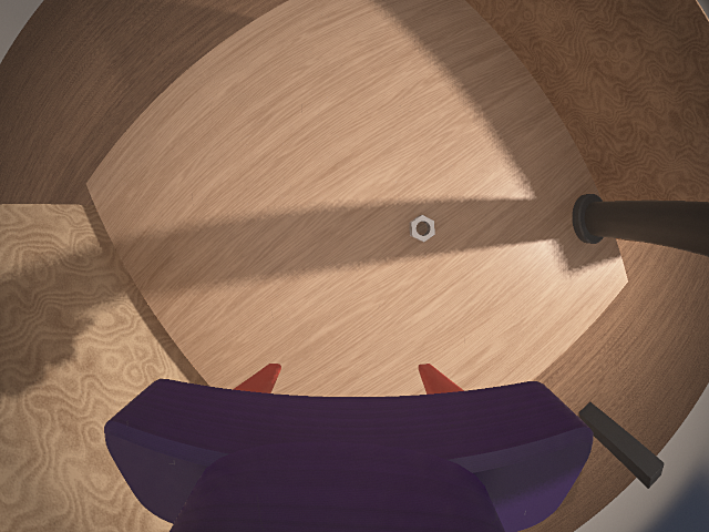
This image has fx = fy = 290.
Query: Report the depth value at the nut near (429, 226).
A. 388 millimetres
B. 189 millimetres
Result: A.
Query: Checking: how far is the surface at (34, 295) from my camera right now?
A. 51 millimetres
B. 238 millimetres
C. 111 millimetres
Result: B.
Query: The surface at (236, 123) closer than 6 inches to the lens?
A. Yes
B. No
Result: B.
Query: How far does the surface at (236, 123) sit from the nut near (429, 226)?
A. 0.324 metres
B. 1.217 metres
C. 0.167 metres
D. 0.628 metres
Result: A.
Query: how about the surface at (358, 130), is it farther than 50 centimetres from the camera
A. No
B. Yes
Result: A.
